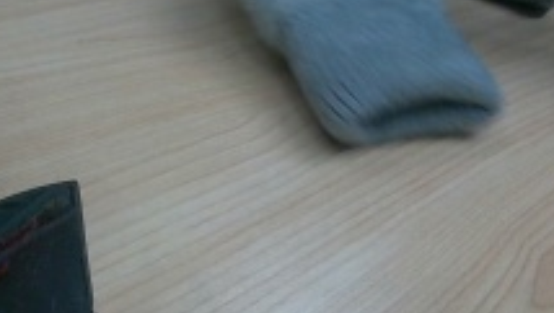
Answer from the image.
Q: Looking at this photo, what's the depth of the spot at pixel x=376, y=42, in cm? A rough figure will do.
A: 23 cm
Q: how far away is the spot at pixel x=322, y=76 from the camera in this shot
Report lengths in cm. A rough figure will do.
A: 23 cm
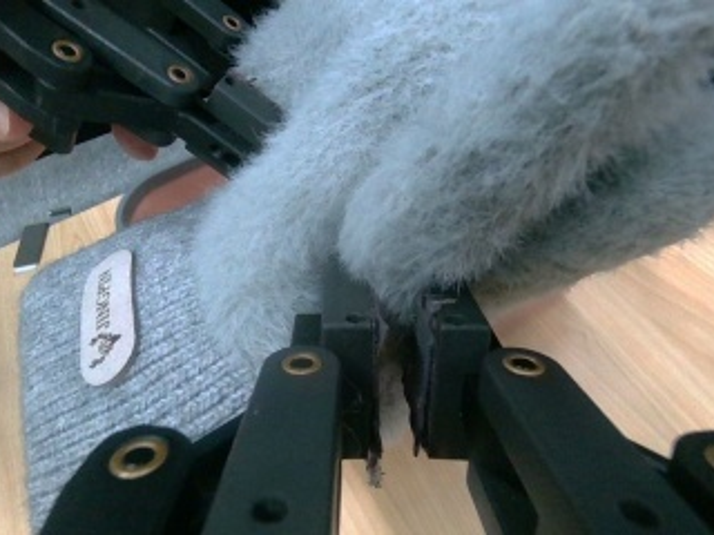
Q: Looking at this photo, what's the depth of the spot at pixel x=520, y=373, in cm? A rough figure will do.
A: 7 cm
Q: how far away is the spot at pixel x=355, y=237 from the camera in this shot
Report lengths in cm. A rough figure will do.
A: 9 cm
